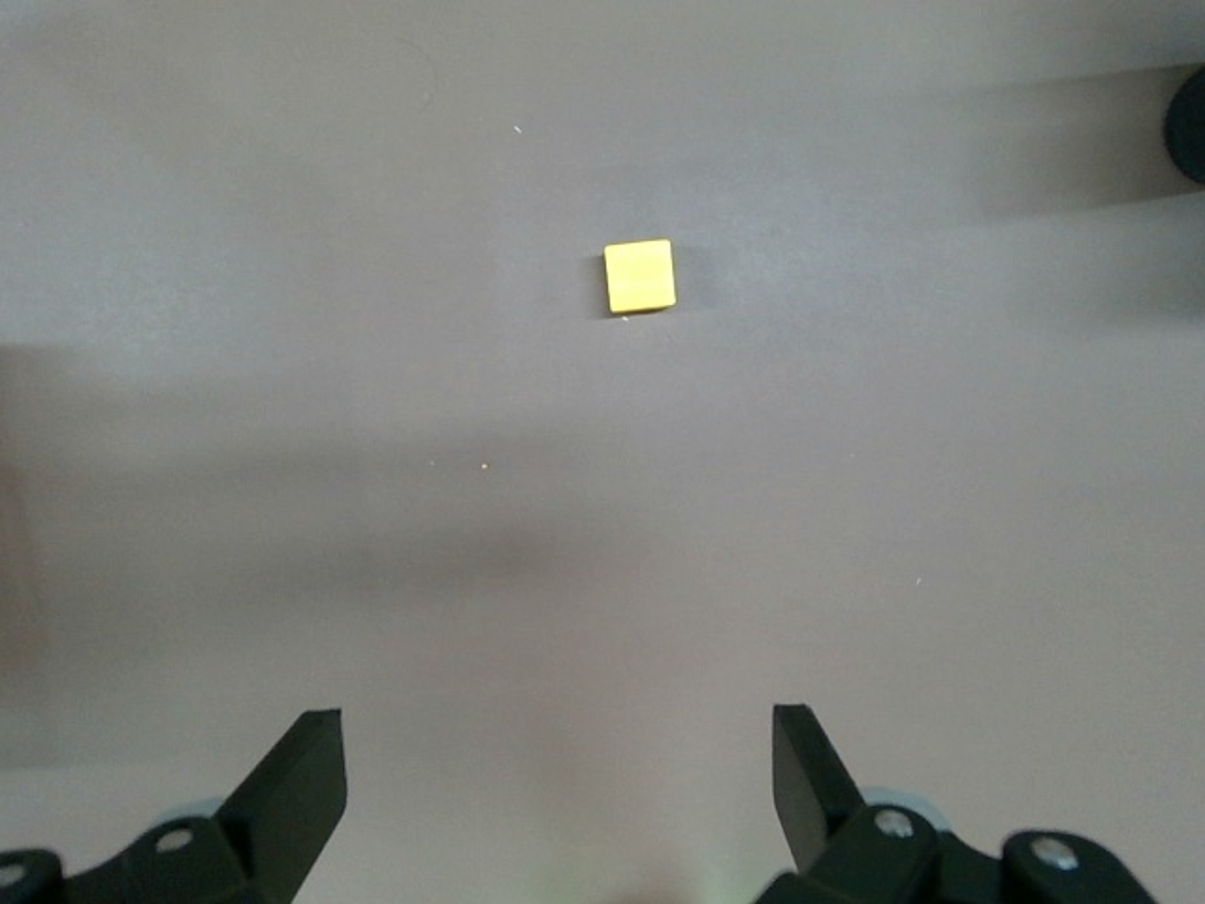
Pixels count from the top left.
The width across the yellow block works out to 5 centimeters.
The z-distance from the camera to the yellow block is 55 centimeters.
